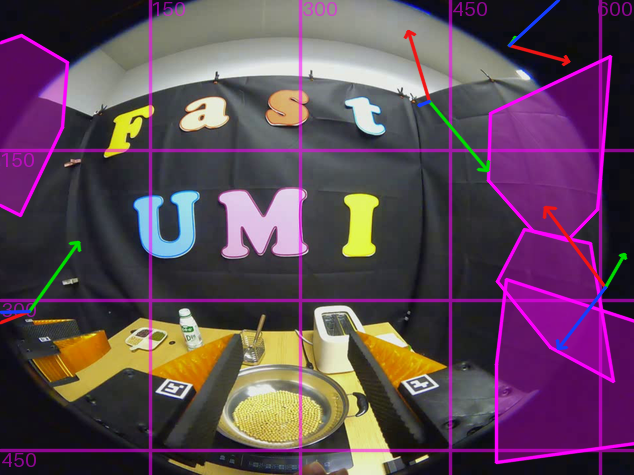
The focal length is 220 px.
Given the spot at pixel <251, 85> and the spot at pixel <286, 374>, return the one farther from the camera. spot at pixel <251, 85>
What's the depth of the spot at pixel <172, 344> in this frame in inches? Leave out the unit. 22.4
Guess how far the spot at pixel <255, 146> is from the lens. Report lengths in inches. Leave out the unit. 34.0
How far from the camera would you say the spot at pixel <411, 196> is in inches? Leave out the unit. 38.5
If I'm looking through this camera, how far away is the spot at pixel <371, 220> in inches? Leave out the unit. 37.8
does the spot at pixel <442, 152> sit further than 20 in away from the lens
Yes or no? yes
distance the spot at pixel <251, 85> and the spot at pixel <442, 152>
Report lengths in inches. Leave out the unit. 42.6
